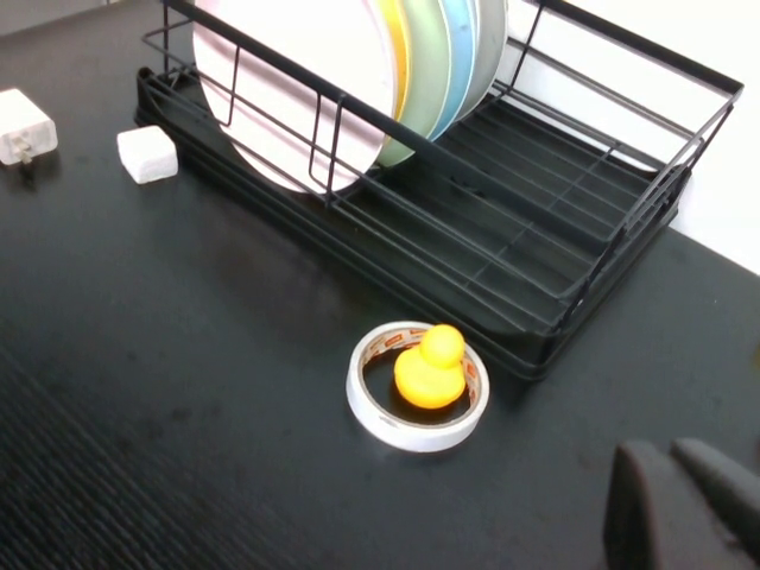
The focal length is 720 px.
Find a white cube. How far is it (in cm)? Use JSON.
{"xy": [146, 149], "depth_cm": 57.0}
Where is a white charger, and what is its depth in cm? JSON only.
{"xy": [27, 130], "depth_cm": 55.8}
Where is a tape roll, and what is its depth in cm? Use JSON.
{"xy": [420, 438], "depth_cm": 43.7}
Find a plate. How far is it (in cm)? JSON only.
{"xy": [354, 56], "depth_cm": 51.2}
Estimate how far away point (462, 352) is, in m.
0.463
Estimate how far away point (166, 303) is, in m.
0.490
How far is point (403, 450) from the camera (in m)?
0.443
